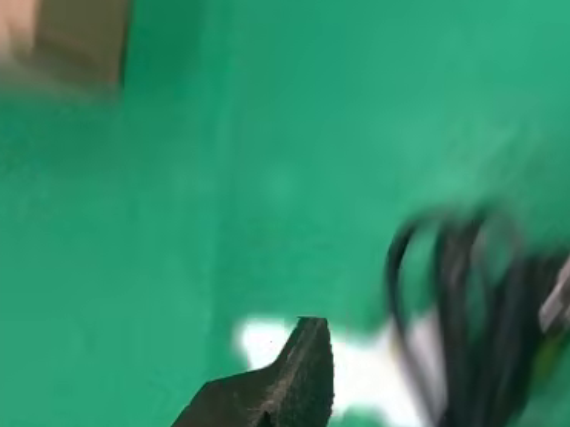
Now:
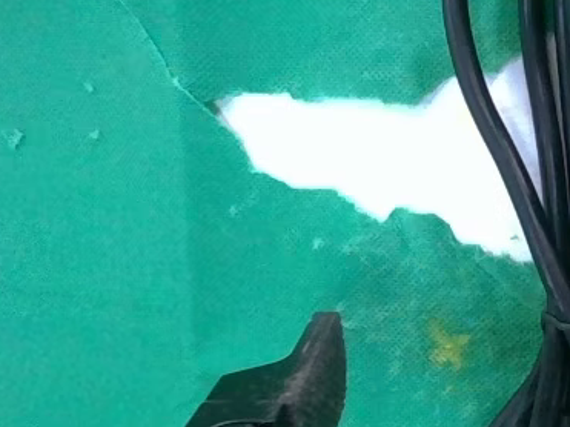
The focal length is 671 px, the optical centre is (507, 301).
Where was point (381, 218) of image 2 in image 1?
[358, 416]
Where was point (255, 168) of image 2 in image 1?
hidden
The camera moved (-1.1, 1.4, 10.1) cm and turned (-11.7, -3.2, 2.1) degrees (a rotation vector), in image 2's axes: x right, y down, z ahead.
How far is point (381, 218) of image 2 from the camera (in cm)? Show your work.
Match in image 1: (358, 416)
Lens distortion: small
Corrected for the turn = (358, 416) rotated by (11.7, 3.2, -2.1) degrees = (401, 282)
Shift in y = 282 - 218 = 64 px
Pixels from centre = 282 - 301 = -19 px
Depth = (focal length * move down - pixels from centre * move ahead) / shift = (671 * 1.4 - (-19) * 10.1) / 64 = (939.4 - (-191.9)) / 64 = 1131.3 / 64 = 17.7 cm
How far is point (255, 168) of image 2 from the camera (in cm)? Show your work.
Match in image 1: hidden, so can't triangulate
Depth ≈ 18.4 cm
